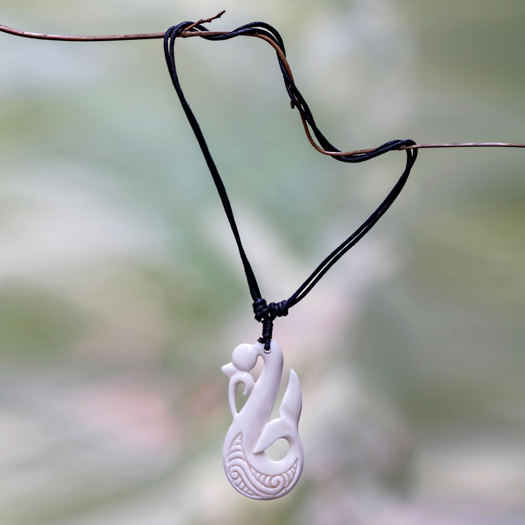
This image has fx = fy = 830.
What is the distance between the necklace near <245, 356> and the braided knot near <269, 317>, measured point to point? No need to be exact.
15 millimetres
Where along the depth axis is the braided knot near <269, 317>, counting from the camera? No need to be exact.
277 millimetres
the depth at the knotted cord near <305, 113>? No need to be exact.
272 millimetres
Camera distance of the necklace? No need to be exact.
276 millimetres
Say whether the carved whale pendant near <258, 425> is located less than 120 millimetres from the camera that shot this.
no
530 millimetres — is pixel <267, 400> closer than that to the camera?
yes
